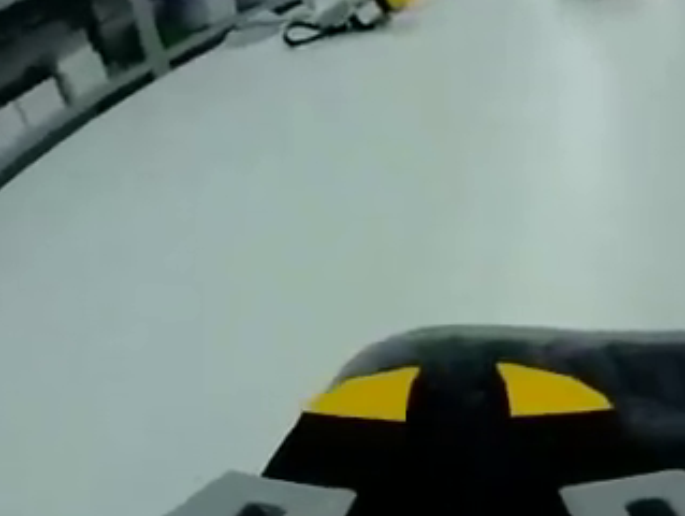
When you look at this photo, can you tell me which of the two, point [308, 336] or point [316, 115], is positioned farther away from the camera that took it?
A. point [316, 115]
B. point [308, 336]
A
When you look at this photo, can you tell me which of the two, point [168, 504] or point [400, 80], is positioned farther away from the camera that took it?
A. point [400, 80]
B. point [168, 504]
A
When you look at this photo, can you tell me which of the two, point [625, 287] or point [235, 39], is positioned farther away from the camera that took it?
A. point [625, 287]
B. point [235, 39]
B
